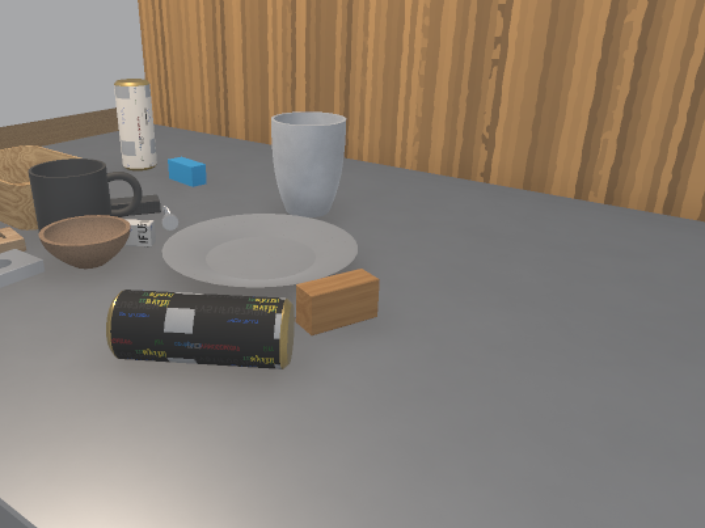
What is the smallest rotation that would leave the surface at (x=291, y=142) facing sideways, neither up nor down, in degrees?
1

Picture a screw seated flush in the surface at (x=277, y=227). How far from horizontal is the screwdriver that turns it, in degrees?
72

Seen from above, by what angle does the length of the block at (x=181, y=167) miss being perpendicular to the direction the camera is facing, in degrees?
42

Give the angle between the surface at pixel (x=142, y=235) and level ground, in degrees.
90

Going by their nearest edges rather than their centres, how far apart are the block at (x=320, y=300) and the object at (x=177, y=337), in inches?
0.9

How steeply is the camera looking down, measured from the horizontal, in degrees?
24

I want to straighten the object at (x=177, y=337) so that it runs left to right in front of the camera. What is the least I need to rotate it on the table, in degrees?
2

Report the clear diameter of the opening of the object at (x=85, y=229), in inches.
3.2

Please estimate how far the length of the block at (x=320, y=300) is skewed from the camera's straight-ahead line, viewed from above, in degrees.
55

